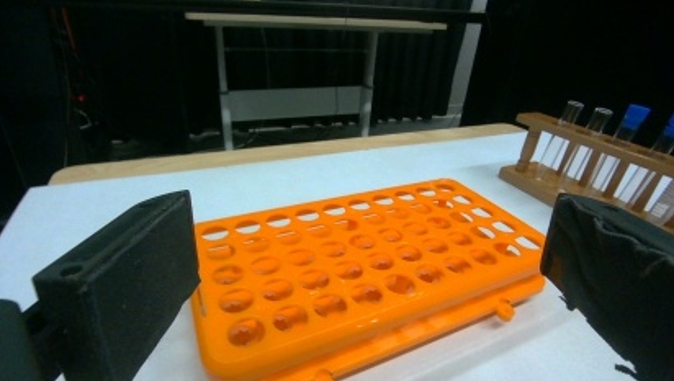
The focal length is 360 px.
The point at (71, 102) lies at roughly 123.0 centimeters from the camera.
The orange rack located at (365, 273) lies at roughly 22.1 centimeters from the camera.
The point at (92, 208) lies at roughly 34.1 centimeters from the camera.
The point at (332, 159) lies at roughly 48.3 centimeters from the camera.
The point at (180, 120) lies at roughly 157.8 centimeters from the camera.
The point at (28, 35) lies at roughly 105.1 centimeters from the camera.
